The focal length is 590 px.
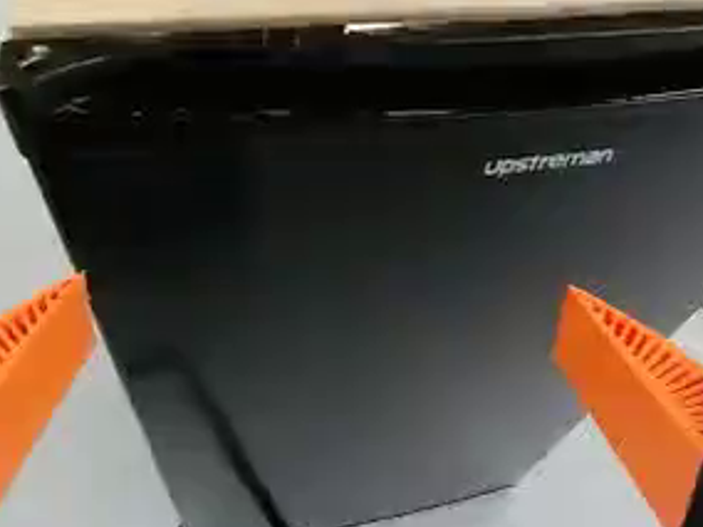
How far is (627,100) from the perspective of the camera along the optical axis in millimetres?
279

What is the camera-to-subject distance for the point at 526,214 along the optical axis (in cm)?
34.0

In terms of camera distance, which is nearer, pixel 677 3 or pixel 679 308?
pixel 677 3

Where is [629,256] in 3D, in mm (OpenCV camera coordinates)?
(188, -6, 411)

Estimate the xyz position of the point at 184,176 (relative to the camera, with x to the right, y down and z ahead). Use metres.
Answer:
(-0.075, -0.039, 0.261)

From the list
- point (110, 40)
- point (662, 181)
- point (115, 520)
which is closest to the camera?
point (110, 40)

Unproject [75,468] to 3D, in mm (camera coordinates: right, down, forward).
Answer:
(-372, 273, 841)

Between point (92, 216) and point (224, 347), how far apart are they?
0.496ft

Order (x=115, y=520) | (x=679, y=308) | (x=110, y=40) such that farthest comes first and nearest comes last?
1. (x=115, y=520)
2. (x=679, y=308)
3. (x=110, y=40)

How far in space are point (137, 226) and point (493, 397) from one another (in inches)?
16.23

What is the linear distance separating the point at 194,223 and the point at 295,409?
0.846 ft

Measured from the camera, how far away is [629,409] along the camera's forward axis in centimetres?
15.3

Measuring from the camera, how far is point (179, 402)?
1.468 feet

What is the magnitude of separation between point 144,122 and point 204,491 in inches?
18.77

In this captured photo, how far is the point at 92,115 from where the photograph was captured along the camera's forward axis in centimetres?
22.6

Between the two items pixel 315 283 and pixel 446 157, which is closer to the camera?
pixel 446 157

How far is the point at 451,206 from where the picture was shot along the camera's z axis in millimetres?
320

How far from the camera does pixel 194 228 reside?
292 millimetres

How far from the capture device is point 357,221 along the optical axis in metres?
0.314

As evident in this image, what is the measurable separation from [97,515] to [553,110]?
793 mm

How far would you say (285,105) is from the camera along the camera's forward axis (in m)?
0.244

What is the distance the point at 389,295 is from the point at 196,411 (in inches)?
7.36

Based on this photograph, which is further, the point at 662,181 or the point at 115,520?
the point at 115,520
